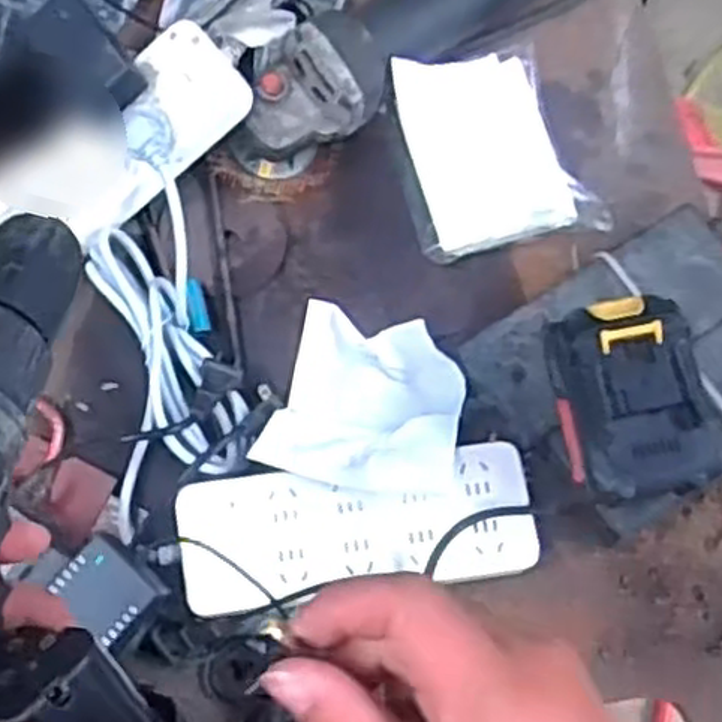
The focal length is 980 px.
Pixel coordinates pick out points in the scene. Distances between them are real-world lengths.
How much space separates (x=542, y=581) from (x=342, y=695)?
0.396 m

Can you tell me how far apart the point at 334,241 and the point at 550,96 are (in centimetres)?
19.0

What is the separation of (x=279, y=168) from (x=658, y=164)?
267mm

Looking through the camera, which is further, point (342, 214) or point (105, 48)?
point (342, 214)

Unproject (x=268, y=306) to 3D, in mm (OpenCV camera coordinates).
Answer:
(-66, -39, 705)

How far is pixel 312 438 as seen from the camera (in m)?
0.677

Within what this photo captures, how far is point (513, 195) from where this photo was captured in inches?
27.88

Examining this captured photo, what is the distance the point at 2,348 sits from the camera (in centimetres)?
29.4

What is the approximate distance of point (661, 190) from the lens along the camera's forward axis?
0.707 metres

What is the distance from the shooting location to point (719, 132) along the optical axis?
1424 millimetres

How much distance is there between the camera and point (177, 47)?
25.92 inches

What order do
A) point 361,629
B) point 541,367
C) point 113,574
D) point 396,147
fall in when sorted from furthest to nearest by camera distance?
point 396,147 → point 541,367 → point 113,574 → point 361,629

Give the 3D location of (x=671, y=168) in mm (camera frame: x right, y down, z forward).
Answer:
(216, -134, 715)

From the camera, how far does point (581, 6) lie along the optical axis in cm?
74.7

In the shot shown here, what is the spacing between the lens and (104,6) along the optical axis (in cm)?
73.8

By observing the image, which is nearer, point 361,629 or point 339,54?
point 361,629

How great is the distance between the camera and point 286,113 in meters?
0.672

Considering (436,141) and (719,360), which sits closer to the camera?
(719,360)

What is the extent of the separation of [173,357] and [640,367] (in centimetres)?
29.4

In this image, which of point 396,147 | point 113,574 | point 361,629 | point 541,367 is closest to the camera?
point 361,629

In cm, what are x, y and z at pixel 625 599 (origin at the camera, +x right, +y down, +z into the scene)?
(17.2, 15.7, 65.0)

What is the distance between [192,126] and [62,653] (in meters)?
0.437

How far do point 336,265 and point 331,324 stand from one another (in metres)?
0.044
